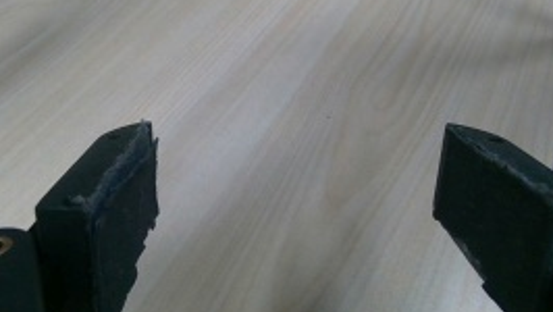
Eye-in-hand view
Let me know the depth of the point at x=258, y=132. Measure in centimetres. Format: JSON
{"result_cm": 18.3}
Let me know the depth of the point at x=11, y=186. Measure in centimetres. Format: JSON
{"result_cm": 16.3}
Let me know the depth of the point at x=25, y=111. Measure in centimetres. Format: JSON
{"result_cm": 18.2}
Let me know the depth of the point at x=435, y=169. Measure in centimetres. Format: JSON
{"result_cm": 17.8}
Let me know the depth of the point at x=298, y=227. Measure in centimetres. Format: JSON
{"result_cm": 16.1}
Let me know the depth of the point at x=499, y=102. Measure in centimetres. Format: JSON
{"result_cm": 19.9}
